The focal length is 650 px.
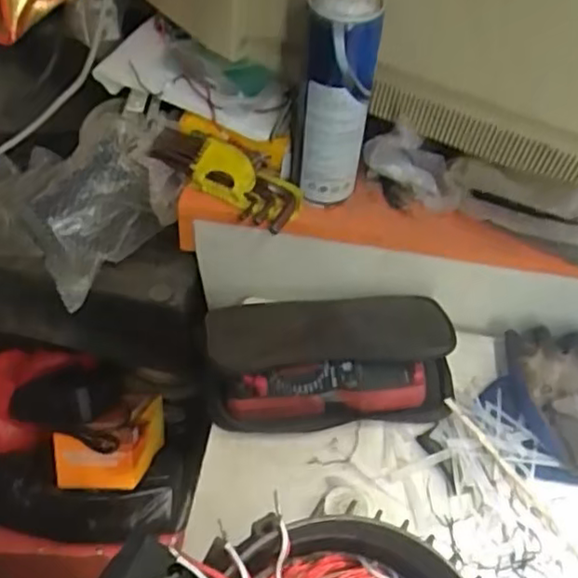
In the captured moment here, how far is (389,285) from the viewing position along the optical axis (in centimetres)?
67.2

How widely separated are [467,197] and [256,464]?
0.32 metres

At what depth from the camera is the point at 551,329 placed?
0.69 m

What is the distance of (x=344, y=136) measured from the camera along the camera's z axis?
59.0 cm

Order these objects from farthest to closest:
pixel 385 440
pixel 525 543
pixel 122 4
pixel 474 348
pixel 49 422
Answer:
pixel 49 422 → pixel 122 4 → pixel 474 348 → pixel 385 440 → pixel 525 543

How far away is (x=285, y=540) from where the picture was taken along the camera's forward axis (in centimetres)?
35.6

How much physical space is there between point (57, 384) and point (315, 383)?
15.61 inches

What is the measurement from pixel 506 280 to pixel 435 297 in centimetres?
7.2

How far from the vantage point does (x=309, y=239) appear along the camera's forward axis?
64.2cm

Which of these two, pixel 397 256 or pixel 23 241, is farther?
pixel 23 241

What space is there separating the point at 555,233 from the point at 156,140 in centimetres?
39.6

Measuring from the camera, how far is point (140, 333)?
0.78m

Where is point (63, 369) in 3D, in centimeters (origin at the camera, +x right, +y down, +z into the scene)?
(-30.6, 11.0, 87.9)

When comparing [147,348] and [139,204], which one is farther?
[147,348]

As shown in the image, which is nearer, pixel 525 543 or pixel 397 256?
pixel 525 543

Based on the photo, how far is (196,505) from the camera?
0.57 meters

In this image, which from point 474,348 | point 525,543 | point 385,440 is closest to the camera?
point 525,543

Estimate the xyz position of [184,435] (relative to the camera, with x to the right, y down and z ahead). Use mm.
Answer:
(-166, 232, 1029)

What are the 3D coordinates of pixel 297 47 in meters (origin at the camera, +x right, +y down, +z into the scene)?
(0.008, -0.218, 0.586)

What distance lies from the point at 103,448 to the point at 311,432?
0.33 m

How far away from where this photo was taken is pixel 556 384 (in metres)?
0.63

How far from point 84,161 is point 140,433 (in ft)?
1.23

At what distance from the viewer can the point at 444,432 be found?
2.009 feet
